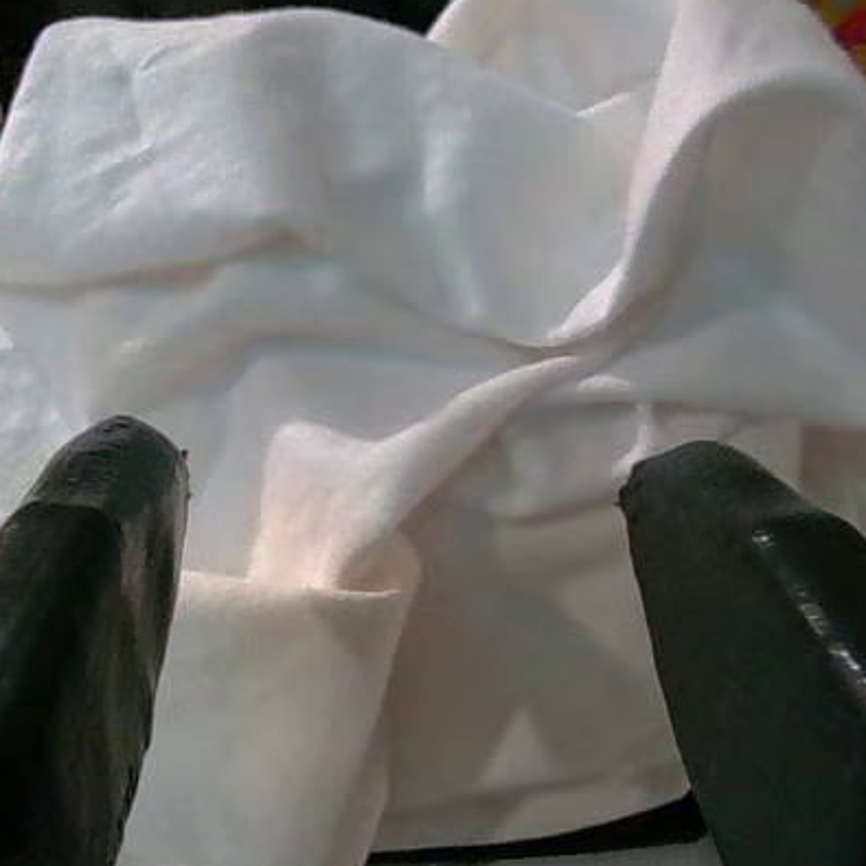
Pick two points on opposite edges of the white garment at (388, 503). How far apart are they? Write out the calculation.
Physical span: about 16.9 cm
Endpoints: (203, 22), (517, 838)
Span in the image = sqrt((517 - 203)^2 + (838 - 22)^2) = 874 px
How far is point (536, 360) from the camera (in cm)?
14.0
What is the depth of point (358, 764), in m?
0.14
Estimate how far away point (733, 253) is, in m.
0.13
